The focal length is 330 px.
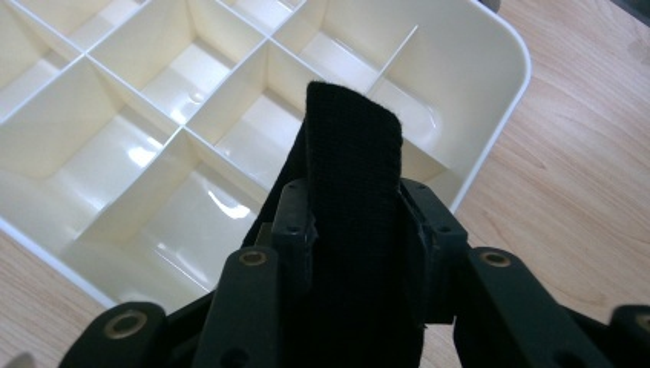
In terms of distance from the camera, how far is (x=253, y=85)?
19.3 cm

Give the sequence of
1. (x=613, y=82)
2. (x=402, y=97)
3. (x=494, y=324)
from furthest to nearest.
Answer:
1. (x=613, y=82)
2. (x=402, y=97)
3. (x=494, y=324)

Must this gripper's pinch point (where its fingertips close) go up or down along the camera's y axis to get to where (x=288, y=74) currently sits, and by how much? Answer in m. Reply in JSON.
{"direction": "up", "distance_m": 0.068}

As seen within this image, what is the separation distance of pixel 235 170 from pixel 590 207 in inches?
9.61

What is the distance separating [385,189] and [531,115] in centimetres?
22.1

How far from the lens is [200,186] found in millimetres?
192

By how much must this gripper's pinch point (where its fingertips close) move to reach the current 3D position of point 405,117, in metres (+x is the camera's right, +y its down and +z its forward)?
(0.046, -0.051, 0.113)

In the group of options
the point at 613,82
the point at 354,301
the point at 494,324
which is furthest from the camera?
the point at 613,82

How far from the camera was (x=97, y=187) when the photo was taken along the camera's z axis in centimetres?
18.4

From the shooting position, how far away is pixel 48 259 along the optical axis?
10.5 cm

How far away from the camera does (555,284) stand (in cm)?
21.5

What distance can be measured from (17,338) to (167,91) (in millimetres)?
149

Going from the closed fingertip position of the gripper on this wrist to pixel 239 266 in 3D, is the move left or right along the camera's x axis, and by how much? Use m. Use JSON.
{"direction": "left", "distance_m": 0.026}

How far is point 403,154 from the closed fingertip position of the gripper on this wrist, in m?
0.079

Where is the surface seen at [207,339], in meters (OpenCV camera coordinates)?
(-0.017, 0.023, 0.049)

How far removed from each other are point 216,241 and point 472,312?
0.153 metres

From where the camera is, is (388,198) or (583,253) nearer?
(388,198)

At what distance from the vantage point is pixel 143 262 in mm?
177

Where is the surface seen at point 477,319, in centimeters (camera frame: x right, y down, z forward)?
(2.8, 2.5, 6.0)

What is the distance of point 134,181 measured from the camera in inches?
5.64

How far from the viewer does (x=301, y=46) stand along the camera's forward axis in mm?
221

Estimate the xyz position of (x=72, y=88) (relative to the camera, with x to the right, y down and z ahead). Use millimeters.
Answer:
(-120, -46, 158)

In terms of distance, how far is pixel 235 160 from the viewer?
20.0cm

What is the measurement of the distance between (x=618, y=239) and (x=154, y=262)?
30.2 cm

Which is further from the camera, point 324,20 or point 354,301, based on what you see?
point 324,20

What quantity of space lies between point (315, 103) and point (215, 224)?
131 mm

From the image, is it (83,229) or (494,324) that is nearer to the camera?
(494,324)
